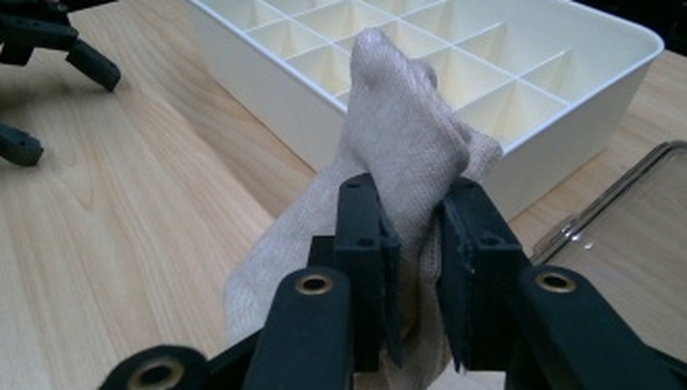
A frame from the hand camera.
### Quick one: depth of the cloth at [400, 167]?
92 millimetres

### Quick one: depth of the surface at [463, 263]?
73 millimetres

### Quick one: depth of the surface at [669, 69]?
375 millimetres

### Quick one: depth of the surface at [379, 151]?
95 millimetres

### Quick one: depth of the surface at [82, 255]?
260 millimetres

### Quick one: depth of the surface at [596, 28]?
286 millimetres

